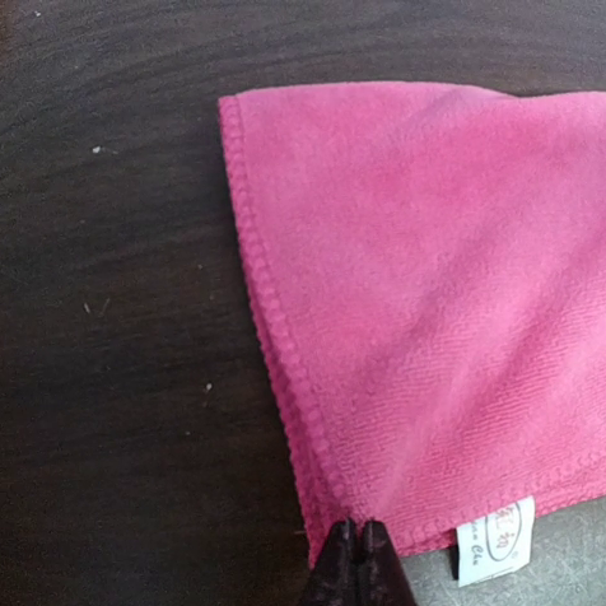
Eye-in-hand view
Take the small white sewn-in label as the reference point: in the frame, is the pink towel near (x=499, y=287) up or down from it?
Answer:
up
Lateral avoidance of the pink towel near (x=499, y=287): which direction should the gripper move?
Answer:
left
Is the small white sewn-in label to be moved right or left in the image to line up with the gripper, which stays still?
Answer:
left
